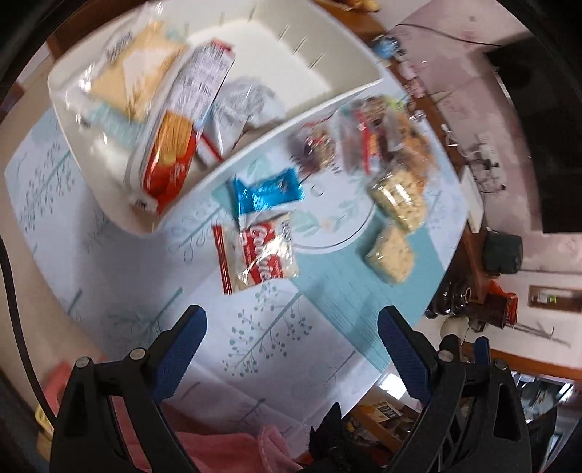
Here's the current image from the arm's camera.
(1) How far away does the point at (225, 86) sit from the point where this was shot? Reply in plain English.
Solution: Measured from the camera, the point at (225, 86) is 6.9 inches away.
(2) How much deeper does the point at (228, 224) sit in the image than the point at (225, 147)? Reply in plain English.
Solution: Relative to the point at (225, 147), the point at (228, 224) is further back by 1.8 inches.
(3) Give me the range from the camera to the point at (408, 227). Reply in plain English.
Solution: The image puts the point at (408, 227) at a depth of 11.9 inches.
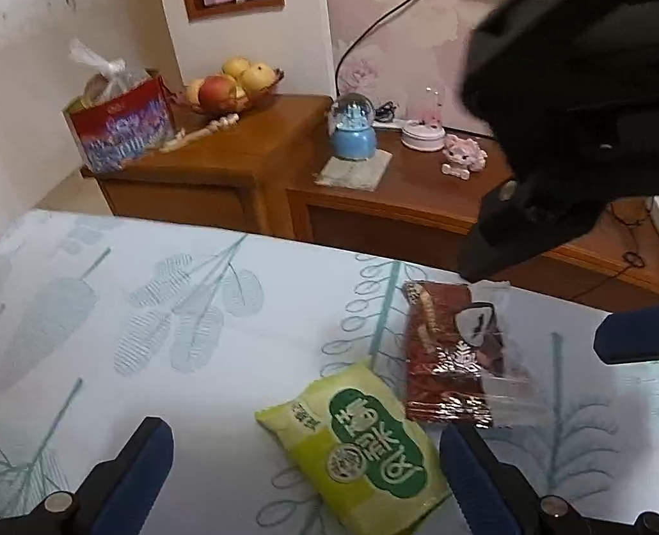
(4) How far away does the point at (403, 365) sit from the point where this was shot? Reply in plain English.
Solution: Measured from the camera, the point at (403, 365) is 6.3 inches away.
(5) How much deeper does the point at (224, 85) sit in the image than the point at (414, 270)? Reply in plain English.
Solution: Relative to the point at (414, 270), the point at (224, 85) is further back by 22.6 inches.
(6) Give me the range from the camera to the point at (359, 498). Reply in plain English.
Solution: The image puts the point at (359, 498) at a depth of 4.2 inches.
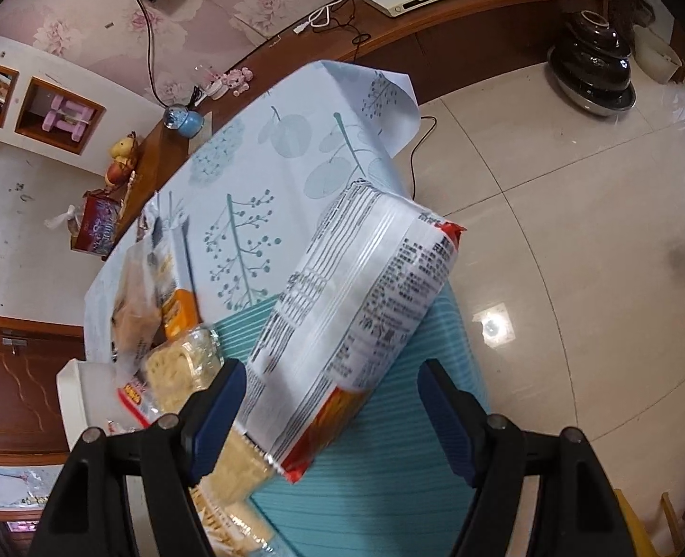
(7) How far away does the point at (450, 382) sit from the point where this was shot? Reply in plain English.
Solution: Measured from the camera, the point at (450, 382) is 3.6 inches away.
(8) Give me the range from the camera to the point at (514, 101). Reply in plain English.
Solution: The image puts the point at (514, 101) at a depth of 29.3 inches.
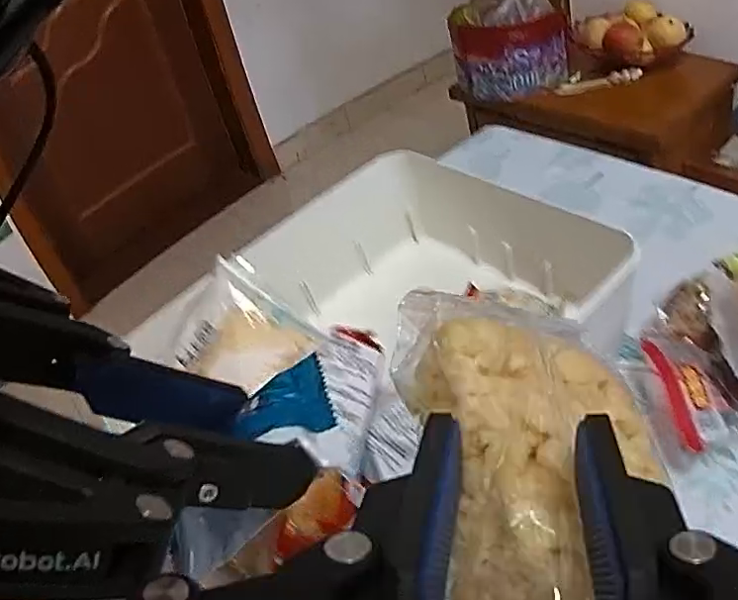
(9) How far away does the point at (313, 80) sit from the point where this was shot? Reply in plain English.
Solution: Measured from the camera, the point at (313, 80) is 87.3 inches away.
(10) Give me the range from the camera to the point at (251, 85). Reply in plain English.
Solution: The image puts the point at (251, 85) at a depth of 81.4 inches.
